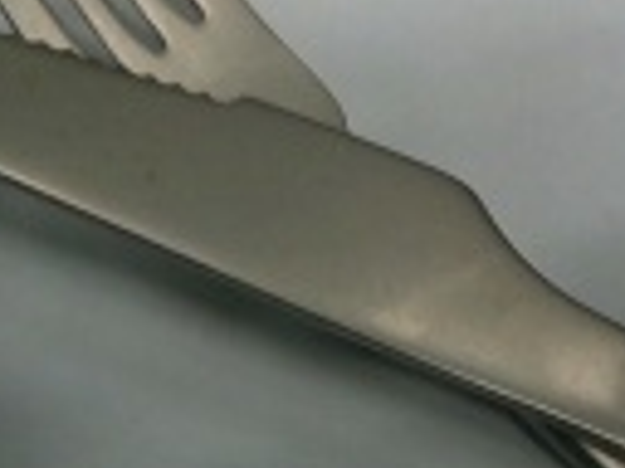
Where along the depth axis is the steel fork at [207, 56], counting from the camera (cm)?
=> Maybe 12.4 centimeters.
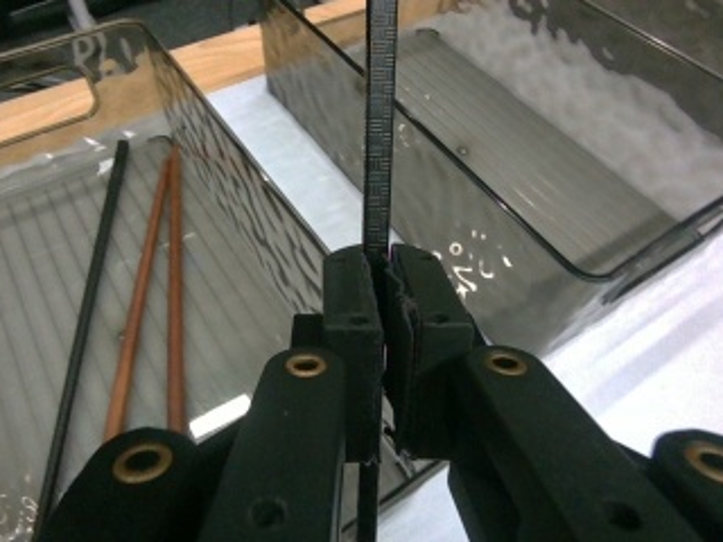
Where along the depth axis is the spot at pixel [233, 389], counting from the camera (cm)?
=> Maybe 21.6 centimeters.
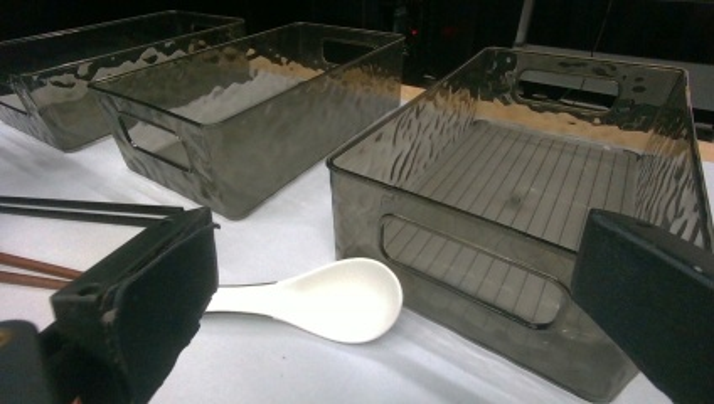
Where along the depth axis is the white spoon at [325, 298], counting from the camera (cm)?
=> Maybe 19.2 centimeters.
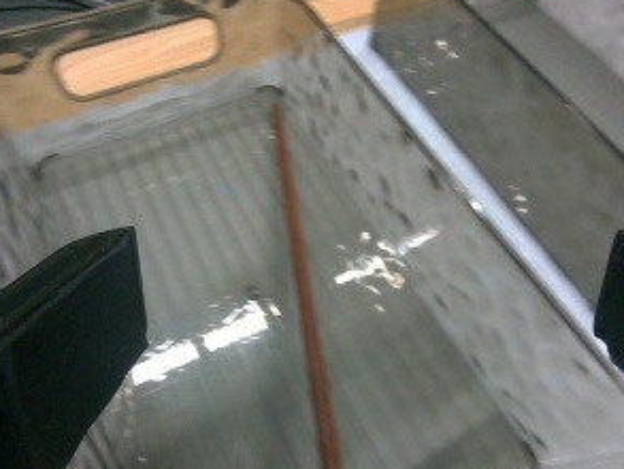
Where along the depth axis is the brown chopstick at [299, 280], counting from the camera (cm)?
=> Maybe 22.2 centimeters.
